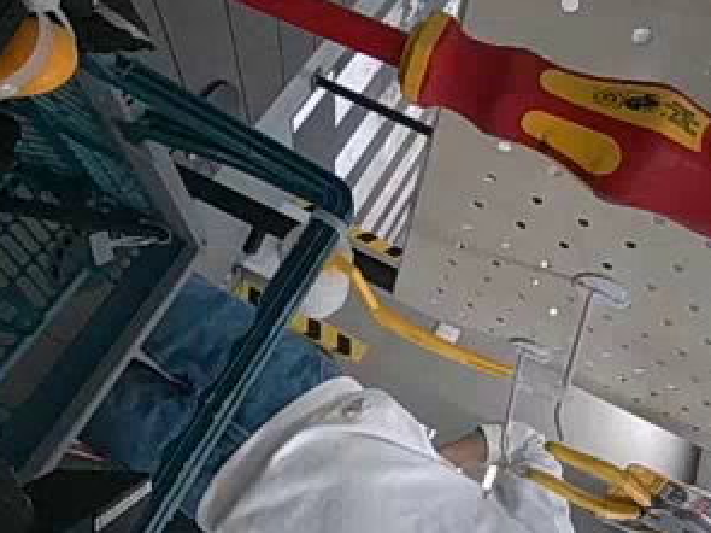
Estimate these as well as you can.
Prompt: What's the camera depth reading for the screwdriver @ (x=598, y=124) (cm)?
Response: About 12.1cm from the camera.

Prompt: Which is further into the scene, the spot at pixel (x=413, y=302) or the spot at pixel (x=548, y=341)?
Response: I'd go with the spot at pixel (x=413, y=302).

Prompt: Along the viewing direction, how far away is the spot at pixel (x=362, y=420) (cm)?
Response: It's 85.6cm away.

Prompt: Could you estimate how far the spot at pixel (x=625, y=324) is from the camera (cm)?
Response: Somewhere near 34.8cm.

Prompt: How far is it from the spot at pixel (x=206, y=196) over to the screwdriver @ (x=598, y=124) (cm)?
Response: About 49.4cm apart.

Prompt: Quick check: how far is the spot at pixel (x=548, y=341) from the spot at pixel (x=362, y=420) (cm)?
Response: Approximately 49.0cm.

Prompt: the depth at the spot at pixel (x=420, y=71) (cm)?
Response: The camera is 13.5cm from the spot at pixel (x=420, y=71).

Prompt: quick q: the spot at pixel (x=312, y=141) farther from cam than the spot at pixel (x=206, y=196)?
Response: Yes.

